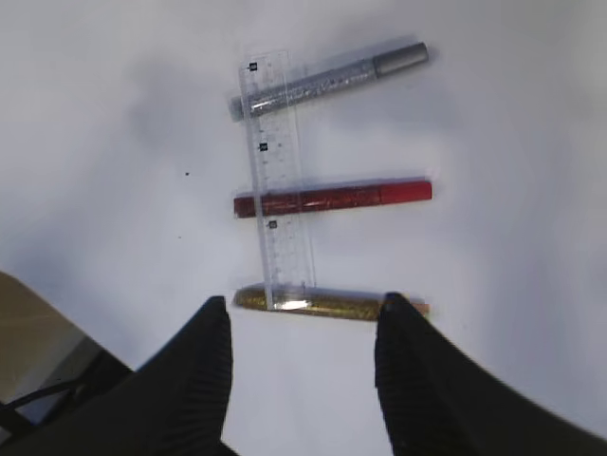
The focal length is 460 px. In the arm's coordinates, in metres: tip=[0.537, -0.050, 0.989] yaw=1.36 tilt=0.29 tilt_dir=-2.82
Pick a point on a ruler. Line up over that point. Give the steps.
Ruler: pixel (272, 130)
Going straight down, the gripper lands at: (337, 199)
Error right in the picture: about -0.044 m
Error up in the picture: about 0.043 m
Picture right, in the arm's axes = (cos(yaw), sin(yaw)) = (cos(1.36), sin(1.36)) = (0.209, 0.978)
Picture up, in the arm's axes = (-sin(yaw), cos(yaw)) = (-0.978, 0.209)
Move = error right * picture right + error up * picture up = -0.044 * (0.209, 0.978) + 0.043 * (-0.978, 0.209) = (-0.051, -0.034) m
Target = tip + move = (0.537, -0.050) + (-0.051, -0.034) = (0.486, -0.084) m
Distance to move = sqrt((-0.051)^2 + (-0.034)^2) = 0.061 m
Lined up before moving (within 0.02 m)? 0.061 >= 0.02, so no
